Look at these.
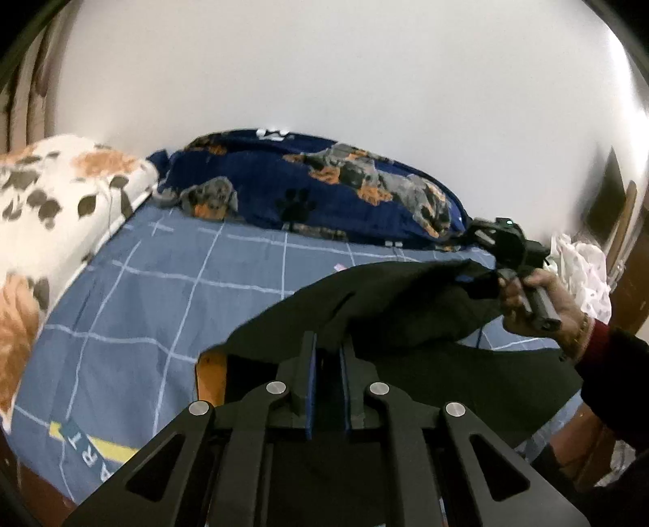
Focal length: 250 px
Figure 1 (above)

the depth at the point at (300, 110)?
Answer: Approximately 51.9 centimetres.
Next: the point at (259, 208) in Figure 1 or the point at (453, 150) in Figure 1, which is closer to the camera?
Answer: The point at (259, 208) in Figure 1.
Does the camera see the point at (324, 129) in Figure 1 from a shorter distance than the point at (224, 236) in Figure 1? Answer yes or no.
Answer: No.
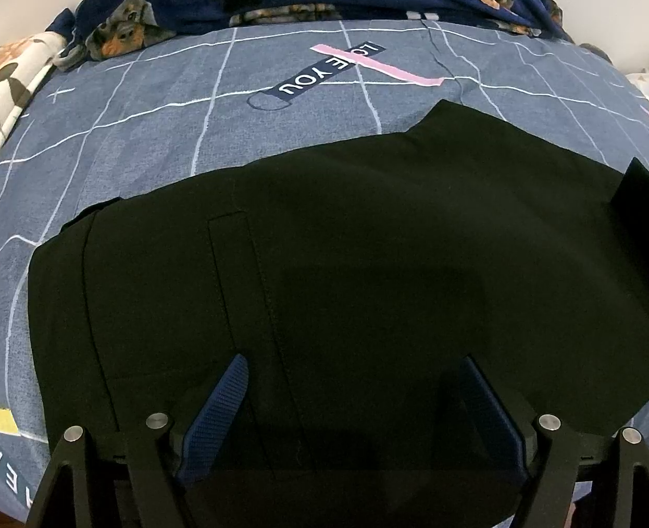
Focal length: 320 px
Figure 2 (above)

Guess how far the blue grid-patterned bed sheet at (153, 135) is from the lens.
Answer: Approximately 21.6 centimetres.
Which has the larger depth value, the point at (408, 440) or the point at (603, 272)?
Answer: The point at (603, 272).
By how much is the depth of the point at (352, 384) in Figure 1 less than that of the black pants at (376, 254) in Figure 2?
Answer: 5.7 centimetres.
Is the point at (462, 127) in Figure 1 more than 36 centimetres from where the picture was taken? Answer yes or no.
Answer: Yes.
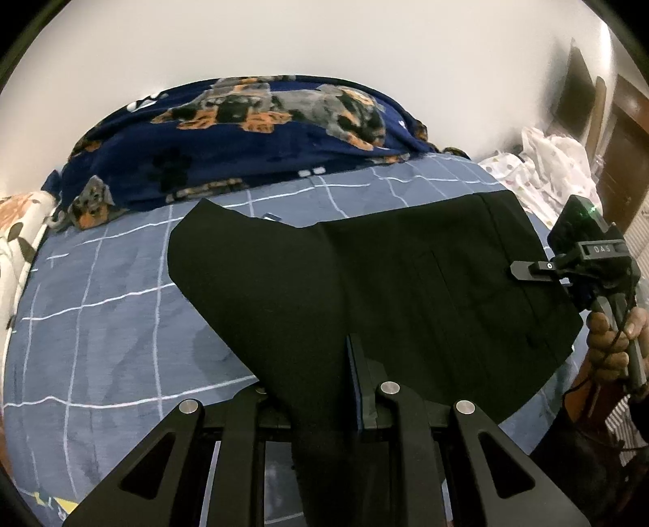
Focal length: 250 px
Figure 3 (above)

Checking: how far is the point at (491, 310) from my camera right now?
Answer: Approximately 15.9 centimetres.
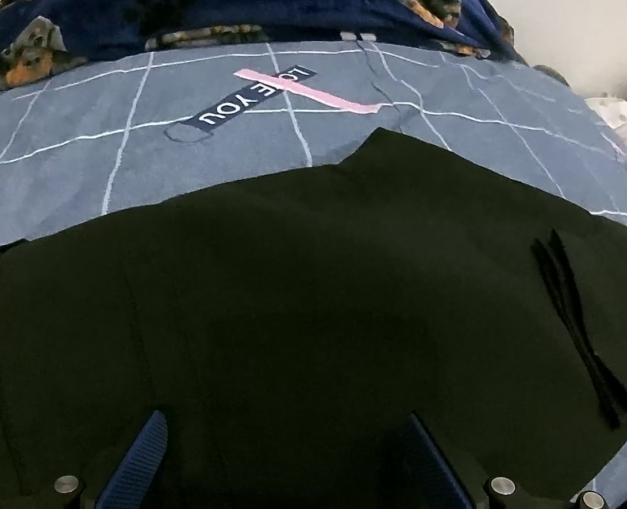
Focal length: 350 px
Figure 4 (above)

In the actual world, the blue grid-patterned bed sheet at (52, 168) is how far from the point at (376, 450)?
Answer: Approximately 27.3 centimetres.
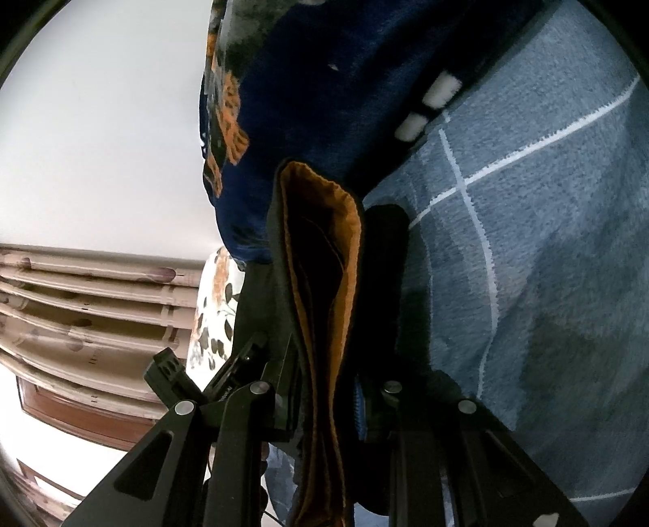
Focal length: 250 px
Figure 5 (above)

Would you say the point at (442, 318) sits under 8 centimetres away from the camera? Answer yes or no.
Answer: No.
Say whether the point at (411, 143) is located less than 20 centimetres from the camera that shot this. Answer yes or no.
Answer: Yes.
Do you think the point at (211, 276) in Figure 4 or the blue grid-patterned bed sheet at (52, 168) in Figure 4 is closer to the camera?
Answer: The point at (211, 276) in Figure 4.
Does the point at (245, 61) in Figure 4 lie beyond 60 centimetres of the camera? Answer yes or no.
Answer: No.
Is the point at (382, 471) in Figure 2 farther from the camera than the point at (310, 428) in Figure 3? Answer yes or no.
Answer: Yes.
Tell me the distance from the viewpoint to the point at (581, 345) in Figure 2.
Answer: Approximately 13.0 centimetres.
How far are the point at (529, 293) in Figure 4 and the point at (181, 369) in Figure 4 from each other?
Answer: Approximately 18.7 centimetres.
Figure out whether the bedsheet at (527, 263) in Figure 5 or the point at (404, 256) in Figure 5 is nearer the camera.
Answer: The bedsheet at (527, 263) in Figure 5.
